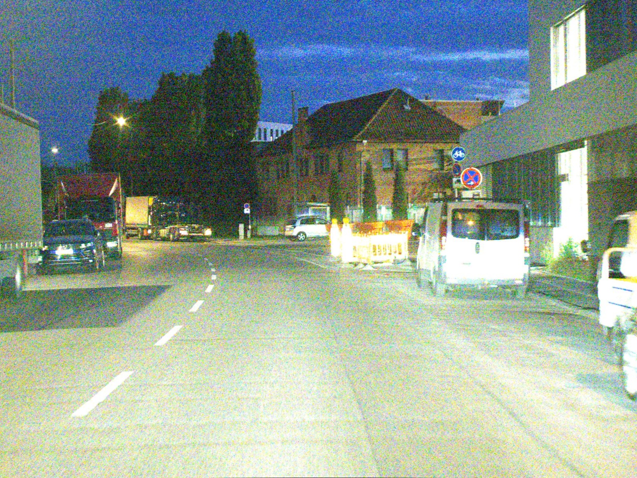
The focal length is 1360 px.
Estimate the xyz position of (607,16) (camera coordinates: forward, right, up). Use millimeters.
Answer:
(34544, 7313, 5582)

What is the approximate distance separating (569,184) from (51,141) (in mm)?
15683

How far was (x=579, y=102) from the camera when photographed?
122 ft

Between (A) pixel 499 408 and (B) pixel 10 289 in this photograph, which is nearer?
(A) pixel 499 408

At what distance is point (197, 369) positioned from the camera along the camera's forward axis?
14.4 m

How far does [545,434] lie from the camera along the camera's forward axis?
33.0 ft

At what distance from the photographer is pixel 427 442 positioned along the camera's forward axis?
9638mm

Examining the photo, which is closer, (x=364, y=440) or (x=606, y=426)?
(x=364, y=440)

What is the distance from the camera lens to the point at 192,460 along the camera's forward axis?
8.86 meters

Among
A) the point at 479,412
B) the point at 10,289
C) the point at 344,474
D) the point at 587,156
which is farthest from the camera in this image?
the point at 587,156

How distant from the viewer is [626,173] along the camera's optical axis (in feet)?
115

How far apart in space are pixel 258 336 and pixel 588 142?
1990 centimetres

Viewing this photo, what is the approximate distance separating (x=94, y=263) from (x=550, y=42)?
1577 centimetres

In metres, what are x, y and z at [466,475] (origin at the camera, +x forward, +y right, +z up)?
(8.26, 0.90, -1.42)

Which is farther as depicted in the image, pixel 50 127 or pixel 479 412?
pixel 50 127

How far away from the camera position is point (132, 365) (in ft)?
48.9

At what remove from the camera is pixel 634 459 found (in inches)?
352

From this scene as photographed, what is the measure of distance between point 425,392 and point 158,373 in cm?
299

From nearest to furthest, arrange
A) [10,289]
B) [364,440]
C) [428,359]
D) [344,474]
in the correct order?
[344,474] → [364,440] → [428,359] → [10,289]

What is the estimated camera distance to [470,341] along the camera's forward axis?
1801 centimetres

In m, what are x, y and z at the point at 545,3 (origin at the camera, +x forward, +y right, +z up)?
(42.08, 7.01, 7.22)

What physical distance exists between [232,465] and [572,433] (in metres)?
2.80

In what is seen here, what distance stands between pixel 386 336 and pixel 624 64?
52.8 ft
